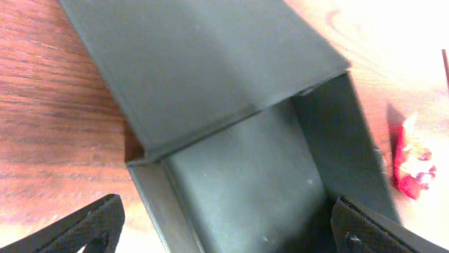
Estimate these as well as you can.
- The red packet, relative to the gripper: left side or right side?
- right
